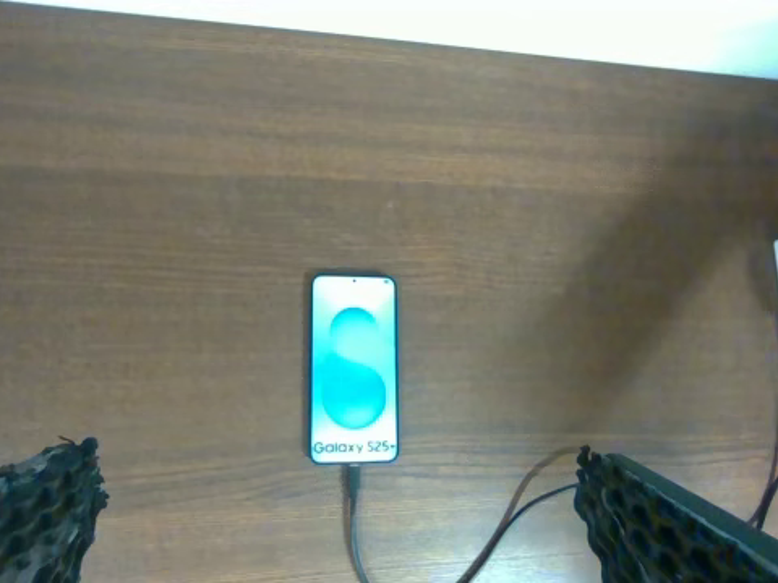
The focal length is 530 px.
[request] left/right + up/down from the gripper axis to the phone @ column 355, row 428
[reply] 0.4 cm to the right, 22.3 cm down
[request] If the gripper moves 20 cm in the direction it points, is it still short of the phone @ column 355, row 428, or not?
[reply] yes
